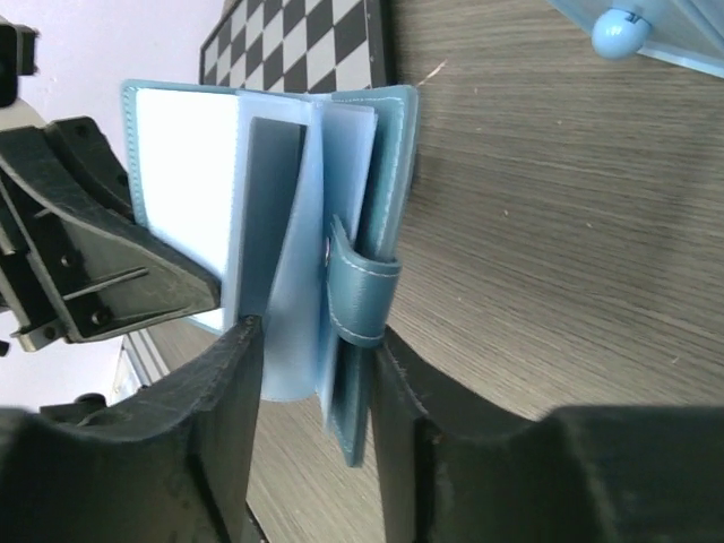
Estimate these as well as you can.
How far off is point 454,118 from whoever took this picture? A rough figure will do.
around 30 cm
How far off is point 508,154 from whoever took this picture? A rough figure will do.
around 27 cm
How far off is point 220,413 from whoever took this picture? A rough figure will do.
around 8 cm
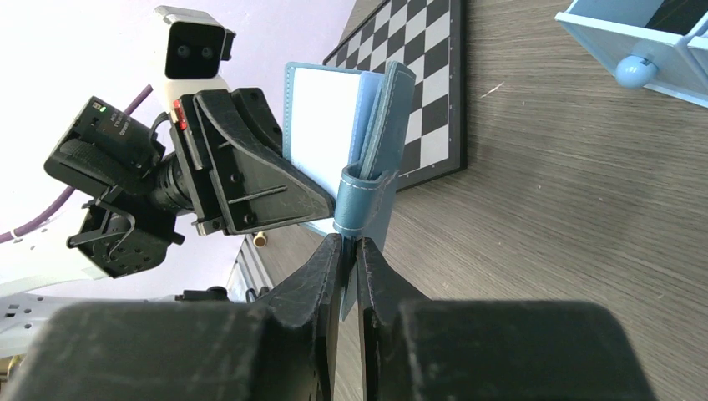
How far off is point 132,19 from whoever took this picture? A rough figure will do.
around 59 cm
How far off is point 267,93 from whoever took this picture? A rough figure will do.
around 72 cm
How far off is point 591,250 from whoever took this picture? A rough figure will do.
around 23 cm
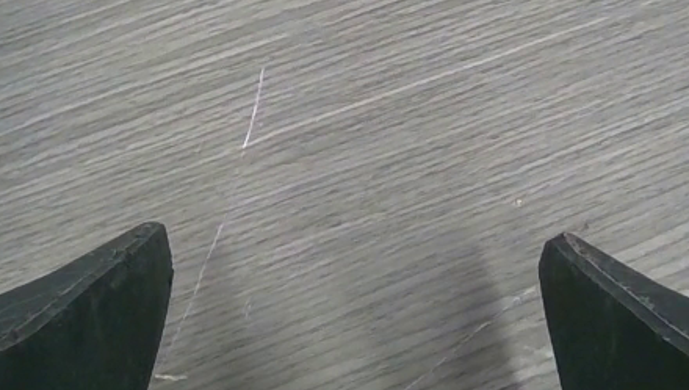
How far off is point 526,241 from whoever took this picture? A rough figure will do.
around 19 cm
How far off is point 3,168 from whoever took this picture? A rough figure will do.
around 21 cm
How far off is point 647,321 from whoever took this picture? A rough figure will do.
around 9 cm
